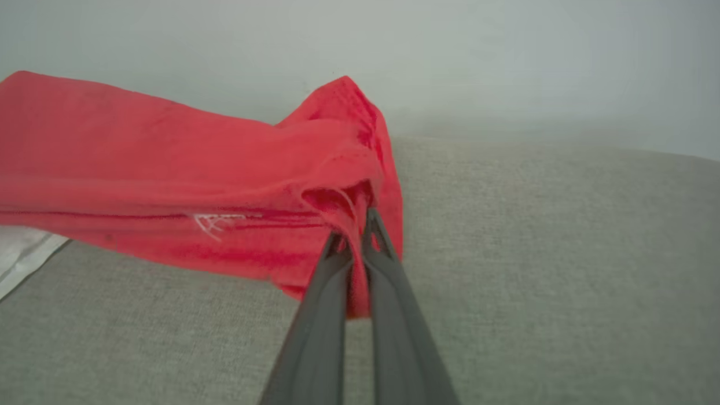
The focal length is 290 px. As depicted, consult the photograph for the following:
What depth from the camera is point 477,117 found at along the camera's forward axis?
355mm

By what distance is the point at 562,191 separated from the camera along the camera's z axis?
0.209 metres

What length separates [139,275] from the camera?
163 mm

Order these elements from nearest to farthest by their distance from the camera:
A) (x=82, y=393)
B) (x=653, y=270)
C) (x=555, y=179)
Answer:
(x=82, y=393)
(x=653, y=270)
(x=555, y=179)

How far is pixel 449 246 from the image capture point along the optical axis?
0.583 ft

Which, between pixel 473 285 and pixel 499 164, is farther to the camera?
pixel 499 164

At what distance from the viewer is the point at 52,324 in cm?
14.4

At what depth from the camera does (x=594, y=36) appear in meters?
0.271

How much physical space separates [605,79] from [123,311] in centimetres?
47.5

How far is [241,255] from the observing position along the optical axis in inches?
6.10

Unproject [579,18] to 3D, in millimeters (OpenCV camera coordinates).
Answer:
(211, -177, 260)

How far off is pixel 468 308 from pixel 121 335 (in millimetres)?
186

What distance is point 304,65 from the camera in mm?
316

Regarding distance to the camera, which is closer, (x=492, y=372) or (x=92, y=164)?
(x=492, y=372)

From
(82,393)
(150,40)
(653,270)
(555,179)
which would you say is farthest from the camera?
(150,40)

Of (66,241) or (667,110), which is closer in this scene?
(66,241)

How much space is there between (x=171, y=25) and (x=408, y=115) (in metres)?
0.285

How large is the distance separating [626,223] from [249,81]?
385mm

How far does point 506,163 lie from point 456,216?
0.075 m

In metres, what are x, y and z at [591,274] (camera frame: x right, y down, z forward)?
(0.139, 0.043, 0.167)

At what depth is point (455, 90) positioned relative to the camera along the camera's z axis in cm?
32.9

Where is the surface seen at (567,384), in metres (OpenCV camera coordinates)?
(0.100, 0.088, 0.133)
